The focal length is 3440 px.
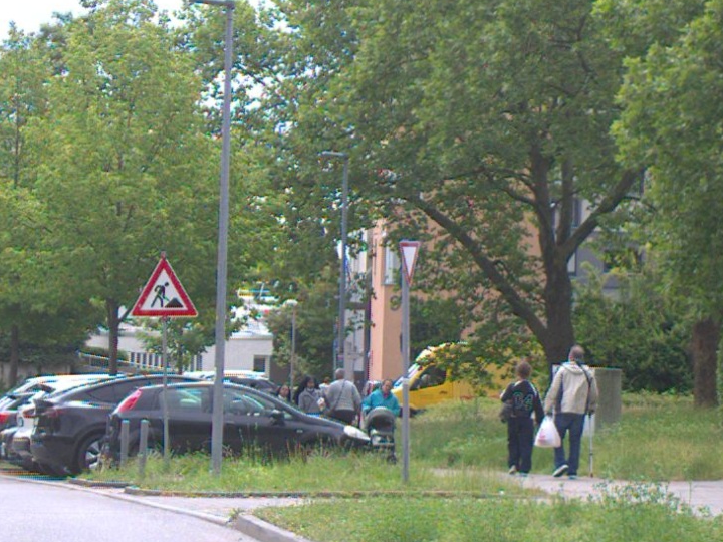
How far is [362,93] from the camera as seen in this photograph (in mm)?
78543

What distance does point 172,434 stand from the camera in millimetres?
46793

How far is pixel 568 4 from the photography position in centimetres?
6746

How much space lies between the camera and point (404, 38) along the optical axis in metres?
76.9

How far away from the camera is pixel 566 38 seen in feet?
226

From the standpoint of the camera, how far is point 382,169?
79386 mm

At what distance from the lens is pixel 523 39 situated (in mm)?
68185

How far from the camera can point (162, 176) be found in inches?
2505

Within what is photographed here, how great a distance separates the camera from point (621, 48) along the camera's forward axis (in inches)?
2620
